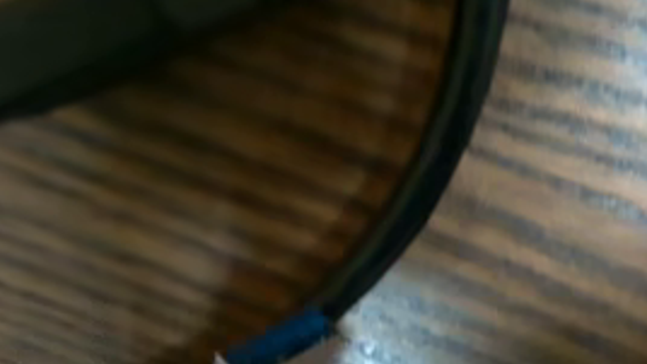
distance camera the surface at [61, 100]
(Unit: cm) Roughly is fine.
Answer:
I'd say 7 centimetres.
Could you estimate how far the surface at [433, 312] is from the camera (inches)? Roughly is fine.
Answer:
The camera is 3 inches from the surface at [433, 312].
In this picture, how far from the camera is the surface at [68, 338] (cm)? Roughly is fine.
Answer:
Looks like 9 centimetres.
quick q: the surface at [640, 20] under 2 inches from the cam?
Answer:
No
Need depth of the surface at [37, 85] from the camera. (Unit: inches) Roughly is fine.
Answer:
The surface at [37, 85] sits about 3 inches away.
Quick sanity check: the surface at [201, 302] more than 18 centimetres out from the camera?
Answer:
No
